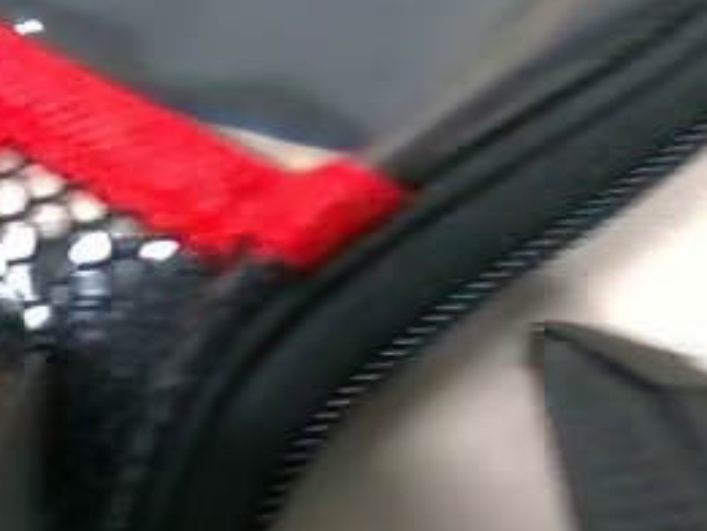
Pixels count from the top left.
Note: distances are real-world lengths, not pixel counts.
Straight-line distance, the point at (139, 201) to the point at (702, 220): 0.057m.
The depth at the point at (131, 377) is 0.092m.
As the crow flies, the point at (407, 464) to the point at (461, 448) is 0.005m.
